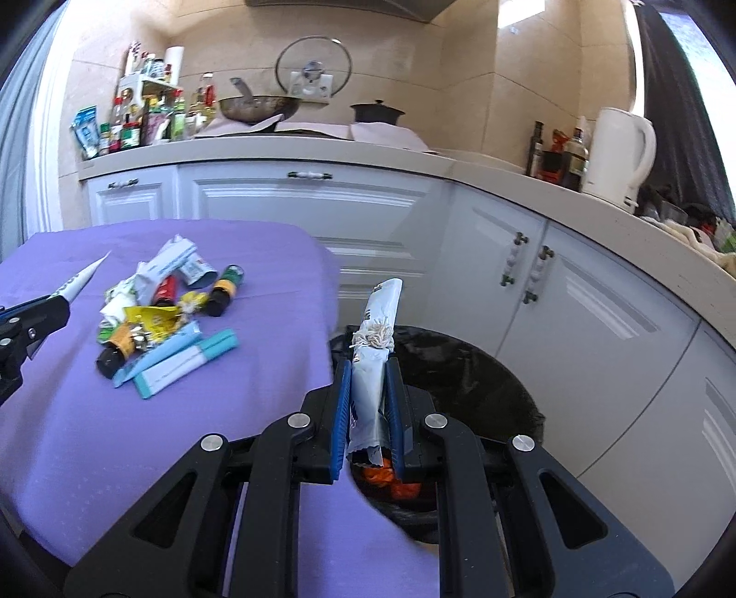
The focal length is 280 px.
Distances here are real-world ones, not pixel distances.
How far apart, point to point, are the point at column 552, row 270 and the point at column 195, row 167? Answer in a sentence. The point at column 552, row 270 and the point at column 195, row 167 are 88.6 centimetres apart.
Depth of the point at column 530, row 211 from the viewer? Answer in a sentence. The distance between the lens and the point at column 530, row 211 is 48.7 centimetres.
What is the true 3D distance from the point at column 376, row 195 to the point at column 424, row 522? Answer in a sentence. The 3D distance between the point at column 376, row 195 and the point at column 424, row 522 comes to 75.5 centimetres.
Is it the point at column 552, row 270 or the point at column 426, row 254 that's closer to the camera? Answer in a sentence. Of the point at column 552, row 270 and the point at column 426, row 254, the camera is closer to the point at column 552, row 270.
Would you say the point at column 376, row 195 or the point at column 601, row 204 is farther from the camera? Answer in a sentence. As for the point at column 376, row 195 and the point at column 601, row 204, the farther away is the point at column 376, row 195.
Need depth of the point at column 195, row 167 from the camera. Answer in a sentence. Relative to the camera, the point at column 195, row 167 sits at a depth of 61.3 centimetres.
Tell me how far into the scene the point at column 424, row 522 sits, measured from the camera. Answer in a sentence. The point at column 424, row 522 has a depth from the camera of 16.4 centimetres.
